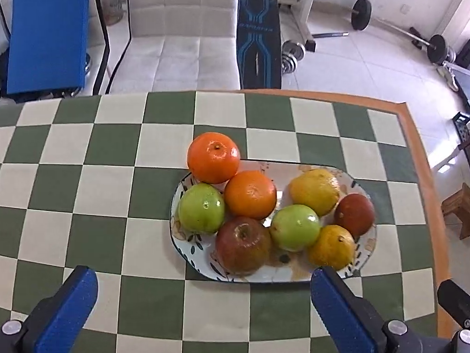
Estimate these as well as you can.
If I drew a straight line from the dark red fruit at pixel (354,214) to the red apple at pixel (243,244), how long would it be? 5.7 in
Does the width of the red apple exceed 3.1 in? no
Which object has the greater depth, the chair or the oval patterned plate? the chair
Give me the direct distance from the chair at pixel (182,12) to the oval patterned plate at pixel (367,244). 36.0 in
